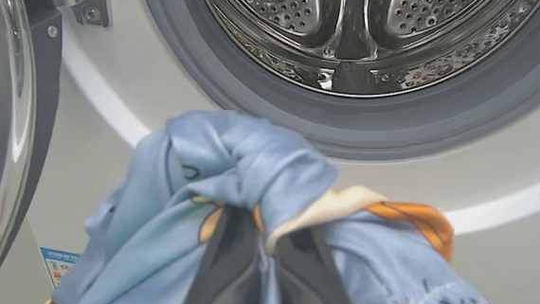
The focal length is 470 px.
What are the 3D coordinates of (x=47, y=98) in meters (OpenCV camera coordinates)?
(-0.141, -0.034, 0.290)

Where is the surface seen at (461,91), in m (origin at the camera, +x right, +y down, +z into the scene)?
(0.149, -0.047, 0.362)

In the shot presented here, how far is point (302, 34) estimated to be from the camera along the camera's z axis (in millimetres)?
617

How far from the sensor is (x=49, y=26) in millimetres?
274

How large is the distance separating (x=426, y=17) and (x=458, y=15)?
38 millimetres

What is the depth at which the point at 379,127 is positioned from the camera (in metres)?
0.363

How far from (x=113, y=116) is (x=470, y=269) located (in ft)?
1.088

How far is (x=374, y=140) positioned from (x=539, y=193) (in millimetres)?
135

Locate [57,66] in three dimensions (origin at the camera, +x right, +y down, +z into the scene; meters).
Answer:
(-0.135, -0.054, 0.288)

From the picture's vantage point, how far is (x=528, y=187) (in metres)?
0.373

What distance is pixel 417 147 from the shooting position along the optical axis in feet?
1.196

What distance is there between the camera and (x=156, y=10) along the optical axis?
314 millimetres

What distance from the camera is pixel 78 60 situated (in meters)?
0.338

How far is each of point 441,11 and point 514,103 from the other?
0.305 meters

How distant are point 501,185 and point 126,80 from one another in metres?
0.307

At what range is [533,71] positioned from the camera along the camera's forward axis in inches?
12.56

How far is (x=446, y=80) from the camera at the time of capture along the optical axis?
38.0 cm

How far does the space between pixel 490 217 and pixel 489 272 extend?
0.223 ft
